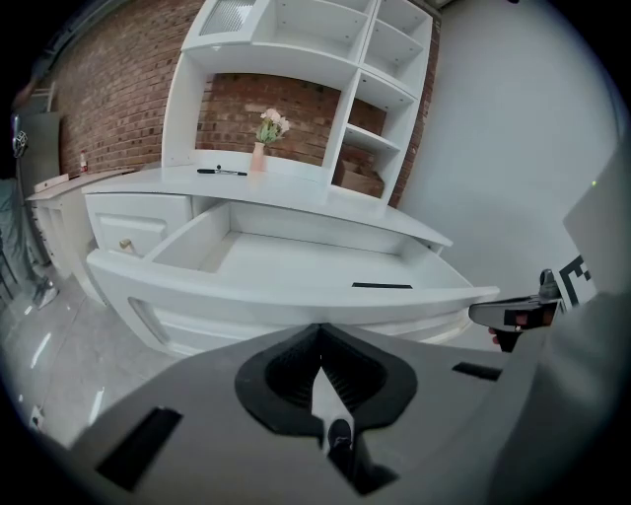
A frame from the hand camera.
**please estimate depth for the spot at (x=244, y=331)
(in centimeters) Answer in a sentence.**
The spot at (x=244, y=331) lies at roughly 10.3 centimetres from the camera.

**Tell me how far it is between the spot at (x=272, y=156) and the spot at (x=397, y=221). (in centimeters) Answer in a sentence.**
The spot at (x=397, y=221) lies at a distance from the spot at (x=272, y=156) of about 72.9 centimetres.

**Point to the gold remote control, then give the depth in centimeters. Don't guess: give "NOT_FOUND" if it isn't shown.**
NOT_FOUND

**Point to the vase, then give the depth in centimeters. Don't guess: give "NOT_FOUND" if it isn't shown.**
(x=259, y=156), 59.1 centimetres

